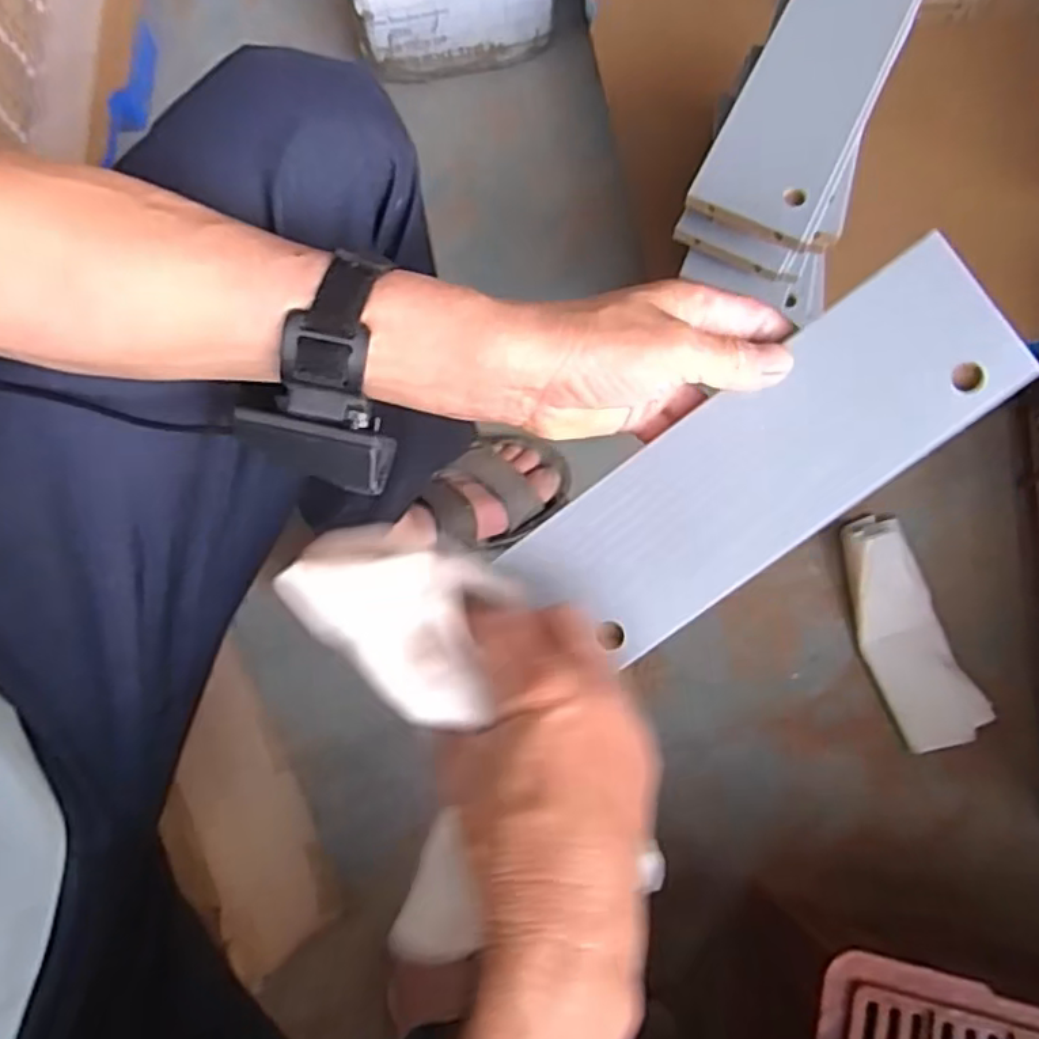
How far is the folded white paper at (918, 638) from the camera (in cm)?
77.0
